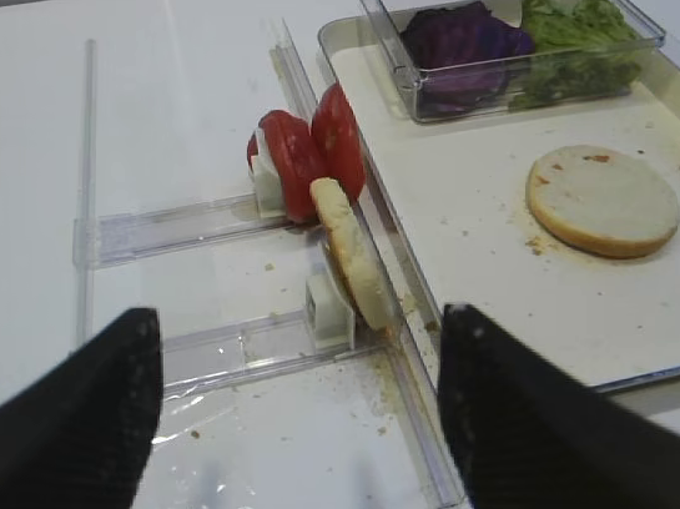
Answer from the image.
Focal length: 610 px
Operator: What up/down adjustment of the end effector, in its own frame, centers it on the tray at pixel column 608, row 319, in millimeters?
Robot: 113 mm down
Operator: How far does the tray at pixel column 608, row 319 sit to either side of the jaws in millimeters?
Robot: 173 mm to the right
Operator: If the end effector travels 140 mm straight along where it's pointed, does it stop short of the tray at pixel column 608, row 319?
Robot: yes
